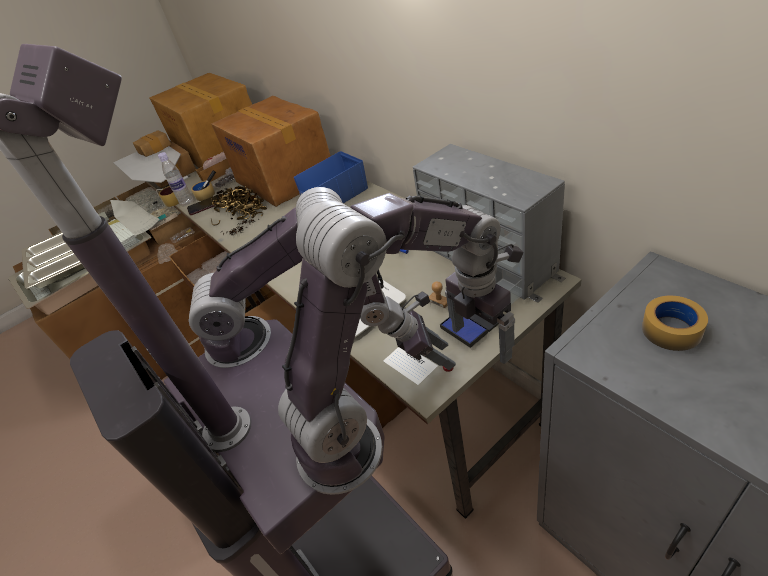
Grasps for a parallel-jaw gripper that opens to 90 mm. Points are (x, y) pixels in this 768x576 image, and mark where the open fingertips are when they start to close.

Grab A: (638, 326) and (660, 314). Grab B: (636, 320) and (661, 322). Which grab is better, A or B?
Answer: B

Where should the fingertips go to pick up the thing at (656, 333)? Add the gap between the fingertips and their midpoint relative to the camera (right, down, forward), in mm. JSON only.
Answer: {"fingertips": [[633, 318], [665, 322]], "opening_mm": 59, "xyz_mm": [560, 68, 1049]}

